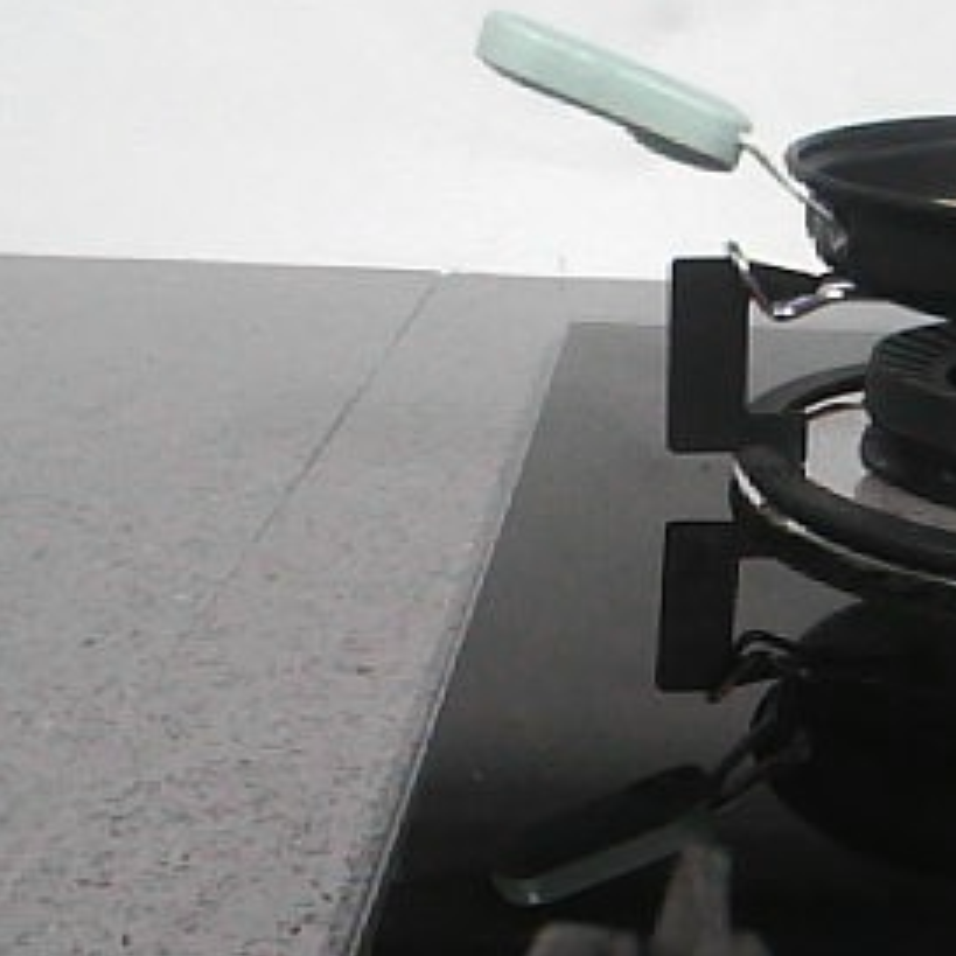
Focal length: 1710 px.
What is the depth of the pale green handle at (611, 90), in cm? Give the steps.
Physical size: about 6.4 cm
Opposite edges: (482, 32), (747, 152)
Size in the image = sqrt((747 - 482)^2 + (152 - 32)^2) = 291 px
Distance from the camera = focal length * physical size / size in the image = 1710 * 6.4 / 291 = 37.6 cm
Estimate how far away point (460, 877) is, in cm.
28.5
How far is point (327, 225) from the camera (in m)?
0.71
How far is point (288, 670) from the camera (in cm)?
36.2
